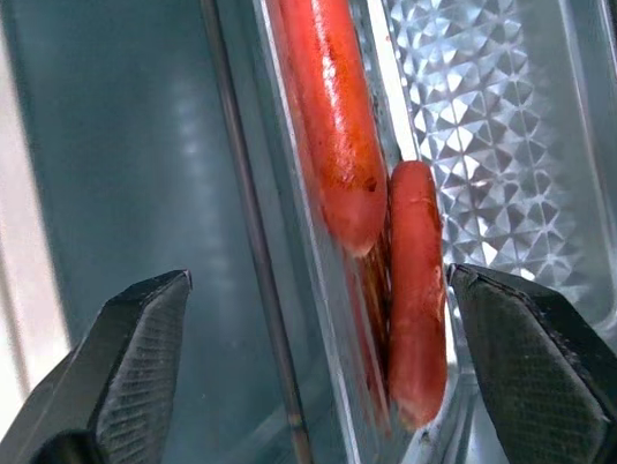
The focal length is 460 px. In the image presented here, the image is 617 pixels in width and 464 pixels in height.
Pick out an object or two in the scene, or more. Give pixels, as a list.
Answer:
- sausage tray (322, 281)

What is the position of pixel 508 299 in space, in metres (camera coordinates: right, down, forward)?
(0.034, 0.012, 0.080)

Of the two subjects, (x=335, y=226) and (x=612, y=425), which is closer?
(x=612, y=425)

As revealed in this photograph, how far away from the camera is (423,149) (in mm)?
225

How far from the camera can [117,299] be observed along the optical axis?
0.08 m

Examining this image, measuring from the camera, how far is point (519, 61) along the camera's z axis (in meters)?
0.20

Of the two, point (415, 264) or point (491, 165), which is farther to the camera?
point (491, 165)

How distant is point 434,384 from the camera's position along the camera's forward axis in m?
0.12

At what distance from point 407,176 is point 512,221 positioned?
0.08 meters

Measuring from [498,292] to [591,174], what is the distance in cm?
14.8

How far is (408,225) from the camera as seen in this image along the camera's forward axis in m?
0.15

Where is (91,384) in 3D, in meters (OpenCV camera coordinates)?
(-0.030, 0.021, 0.060)

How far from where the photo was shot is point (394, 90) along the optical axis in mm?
229

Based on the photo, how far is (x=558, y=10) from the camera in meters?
0.20

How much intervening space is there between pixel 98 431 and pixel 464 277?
76mm

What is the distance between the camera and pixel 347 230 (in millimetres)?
107

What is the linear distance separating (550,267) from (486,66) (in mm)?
95

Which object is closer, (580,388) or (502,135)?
(580,388)
